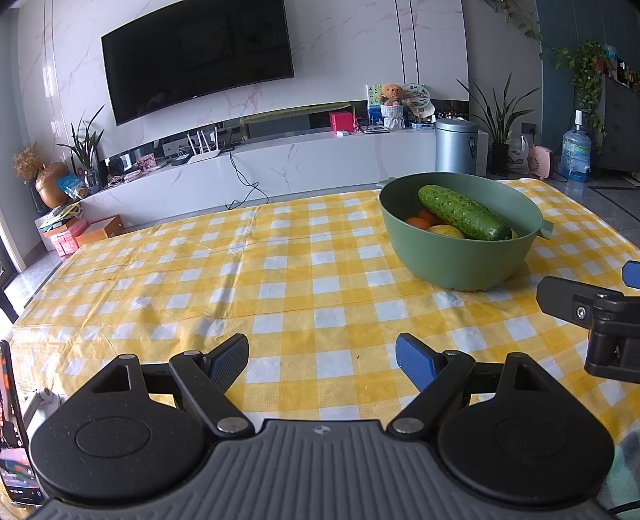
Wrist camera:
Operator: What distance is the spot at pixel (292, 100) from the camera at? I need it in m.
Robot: 1.7 meters
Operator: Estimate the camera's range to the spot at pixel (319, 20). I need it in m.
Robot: 1.4 meters
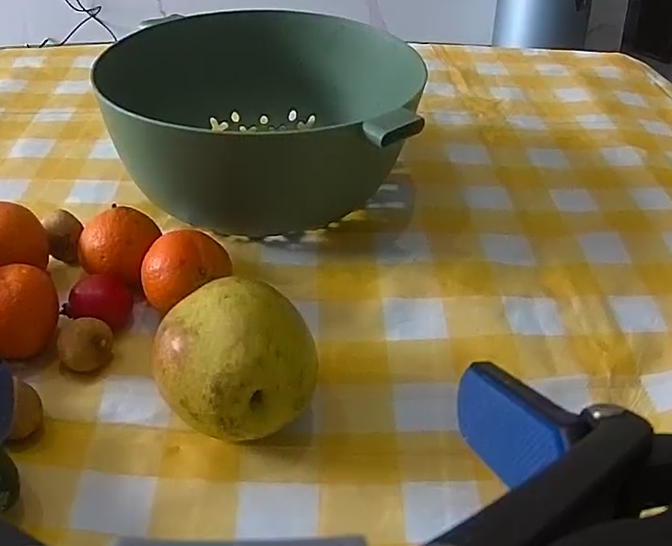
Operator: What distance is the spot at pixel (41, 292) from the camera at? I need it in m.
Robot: 0.3 meters
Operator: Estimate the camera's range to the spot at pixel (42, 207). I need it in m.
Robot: 0.4 meters
